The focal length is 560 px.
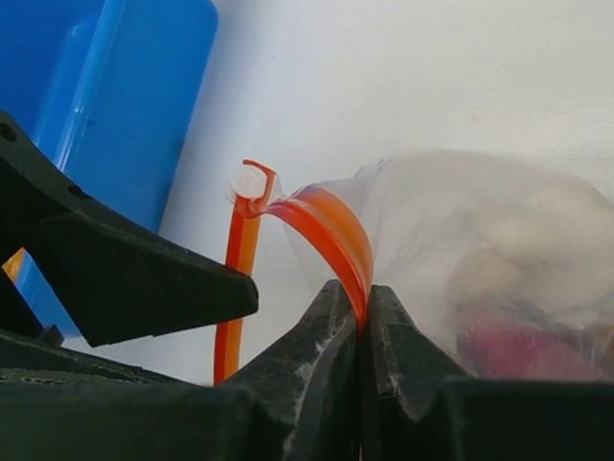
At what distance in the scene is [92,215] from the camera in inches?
8.65

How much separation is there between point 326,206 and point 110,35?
0.349 m

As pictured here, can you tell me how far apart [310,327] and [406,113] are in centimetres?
33.3

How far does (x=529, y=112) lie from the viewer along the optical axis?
1.188 ft

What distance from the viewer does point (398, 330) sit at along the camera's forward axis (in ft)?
0.350

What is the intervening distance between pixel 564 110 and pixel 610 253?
10.3 centimetres

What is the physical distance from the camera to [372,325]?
0.374 feet

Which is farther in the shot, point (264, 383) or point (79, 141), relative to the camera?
point (79, 141)

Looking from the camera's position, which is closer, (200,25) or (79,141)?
(79,141)

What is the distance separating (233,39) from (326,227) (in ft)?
1.462

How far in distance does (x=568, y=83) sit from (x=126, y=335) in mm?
307

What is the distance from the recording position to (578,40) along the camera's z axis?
1.162ft

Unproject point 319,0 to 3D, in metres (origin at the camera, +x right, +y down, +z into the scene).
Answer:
(0.013, -0.204, 0.494)

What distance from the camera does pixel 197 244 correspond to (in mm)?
505

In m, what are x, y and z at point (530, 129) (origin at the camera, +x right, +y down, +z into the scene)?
(0.151, -0.068, 0.359)

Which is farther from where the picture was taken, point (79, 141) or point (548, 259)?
point (79, 141)

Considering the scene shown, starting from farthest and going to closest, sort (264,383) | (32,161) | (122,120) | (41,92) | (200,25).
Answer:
(41,92) > (200,25) > (122,120) > (32,161) > (264,383)

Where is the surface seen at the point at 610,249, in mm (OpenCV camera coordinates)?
(178, 11, 306)

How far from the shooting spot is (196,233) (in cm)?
51.0

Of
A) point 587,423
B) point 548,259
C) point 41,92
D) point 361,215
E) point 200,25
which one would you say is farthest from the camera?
point 41,92

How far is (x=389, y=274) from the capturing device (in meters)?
0.382

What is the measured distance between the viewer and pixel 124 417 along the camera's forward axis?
34mm

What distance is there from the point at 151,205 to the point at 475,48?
309 mm
